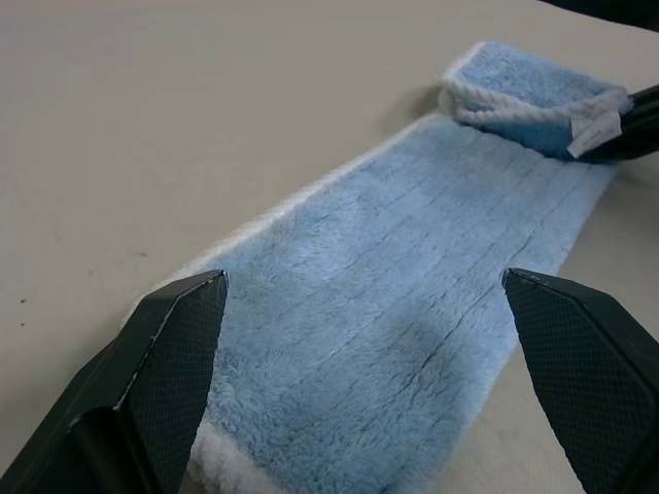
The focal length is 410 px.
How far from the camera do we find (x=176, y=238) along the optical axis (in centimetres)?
16.6

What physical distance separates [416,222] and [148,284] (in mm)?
107

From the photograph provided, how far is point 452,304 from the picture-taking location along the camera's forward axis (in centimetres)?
14.1

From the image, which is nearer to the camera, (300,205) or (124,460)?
(124,460)

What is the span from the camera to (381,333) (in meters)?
0.129

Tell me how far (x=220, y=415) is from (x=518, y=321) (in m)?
0.078

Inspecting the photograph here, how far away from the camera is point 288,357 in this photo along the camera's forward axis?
11.8 centimetres

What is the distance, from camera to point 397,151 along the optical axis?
0.204 metres

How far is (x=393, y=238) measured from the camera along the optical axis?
6.31 inches

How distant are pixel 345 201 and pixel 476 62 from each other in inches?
5.64

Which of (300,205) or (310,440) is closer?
(310,440)

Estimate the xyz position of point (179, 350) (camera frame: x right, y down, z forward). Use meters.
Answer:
(-0.027, 0.018, 0.073)

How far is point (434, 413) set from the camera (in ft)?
0.378

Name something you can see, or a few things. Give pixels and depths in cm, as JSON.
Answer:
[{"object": "towel", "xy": [391, 289], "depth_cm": 14.2}]

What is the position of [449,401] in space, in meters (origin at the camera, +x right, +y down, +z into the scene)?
(0.035, 0.045, 0.118)

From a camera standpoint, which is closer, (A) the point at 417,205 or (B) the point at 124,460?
(B) the point at 124,460

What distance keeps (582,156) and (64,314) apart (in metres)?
0.250

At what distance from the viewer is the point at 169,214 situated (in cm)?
17.6
